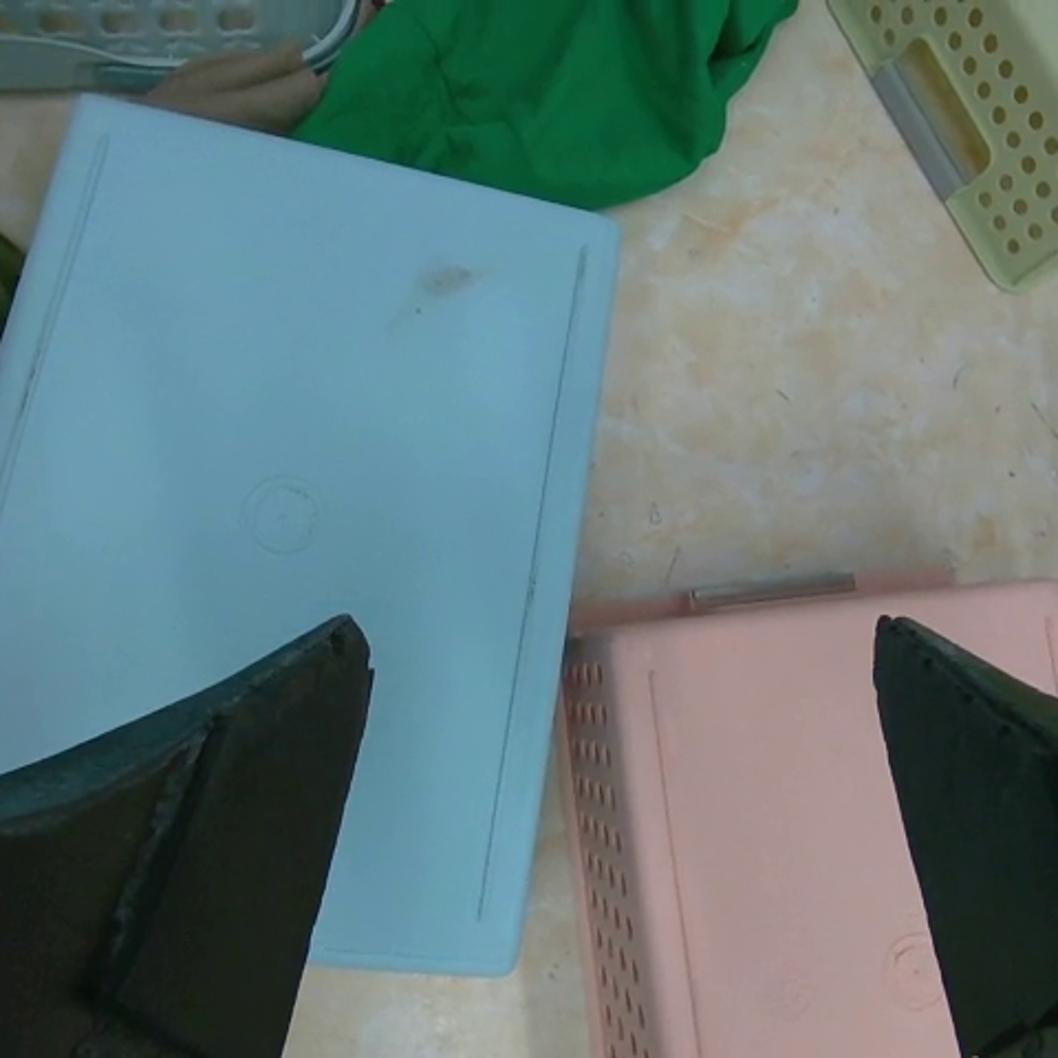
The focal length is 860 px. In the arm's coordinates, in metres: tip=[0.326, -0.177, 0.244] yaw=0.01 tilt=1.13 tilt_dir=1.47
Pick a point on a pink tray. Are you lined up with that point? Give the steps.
Pink tray: pixel (750, 893)
Where the gripper would land if lowered straight down: (528, 692)
Gap right in the image ≈ 0.078 m
Gap up in the image ≈ -0.066 m
Image right, in the arm's axes = (cos(yaw), sin(yaw)) = (cos(0.01), sin(0.01)) = (1.000, 0.010)
Image up, in the arm's axes = (-sin(yaw), cos(yaw)) = (-0.010, 1.000)
Move = gap right × image right + gap up × image up = 0.078 × (1.000, 0.010) + (-0.066) × (-0.010, 1.000) = (0.079, -0.065) m
Goal = tip + move = (0.326, -0.177) + (0.079, -0.065) = (0.405, -0.242) m
Distance to move = √(0.079² + (-0.065)²) = 0.102 m
Lined up (within 0.02 m)? 0.102 ≥ 0.02, so no
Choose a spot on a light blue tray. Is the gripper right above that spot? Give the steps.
Light blue tray: pixel (294, 386)
Where the gripper would land if lowered straight down: (528, 692)
Gap right in the image ≈ -0.081 m
Gap up in the image ≈ 0.098 m
Image right, in the arm's axes = (cos(yaw), sin(yaw)) = (cos(0.01), sin(0.01)) = (1.000, 0.010)
Image up, in the arm's axes = (-sin(yaw), cos(yaw)) = (-0.010, 1.000)
Move = gap right × image right + gap up × image up = -0.081 × (1.000, 0.010) + 0.098 × (-0.010, 1.000) = (-0.082, 0.097) m
Goal = tip + move = (0.326, -0.177) + (-0.082, 0.097) = (0.244, -0.080) m
Distance to move = √((-0.082)² + 0.097²) = 0.127 m
Lined up (within 0.02 m)? 0.127 ≥ 0.02, so no
